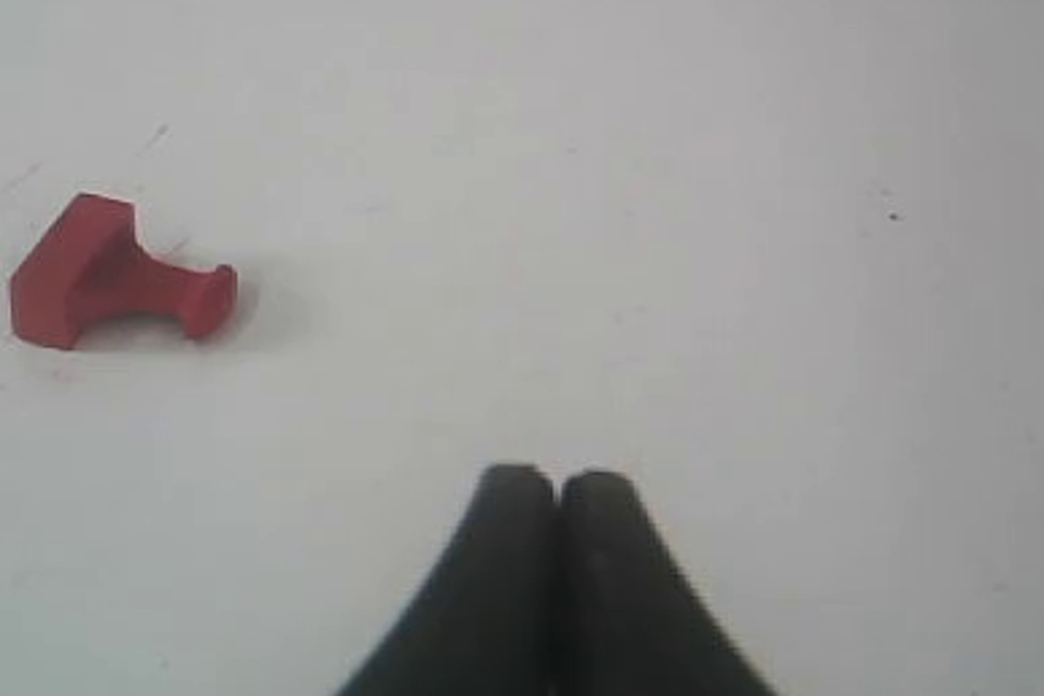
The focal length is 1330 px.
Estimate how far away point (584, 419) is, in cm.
34.4
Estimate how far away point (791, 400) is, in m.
0.35
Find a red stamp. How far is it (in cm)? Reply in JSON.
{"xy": [109, 279], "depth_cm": 36.6}
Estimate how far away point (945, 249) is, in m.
0.40
